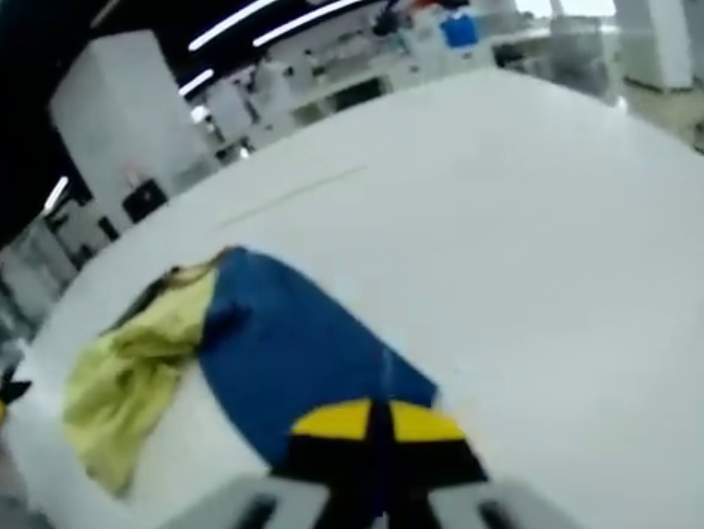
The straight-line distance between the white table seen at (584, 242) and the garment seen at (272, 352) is 24.6 cm.
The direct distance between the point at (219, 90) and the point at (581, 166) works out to 262.6 cm.
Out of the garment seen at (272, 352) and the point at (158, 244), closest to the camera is the garment seen at (272, 352).
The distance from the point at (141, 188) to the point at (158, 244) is 216.0 cm.
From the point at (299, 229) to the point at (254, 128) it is 223.5 cm.
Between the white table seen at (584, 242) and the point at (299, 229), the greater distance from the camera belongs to the point at (299, 229).
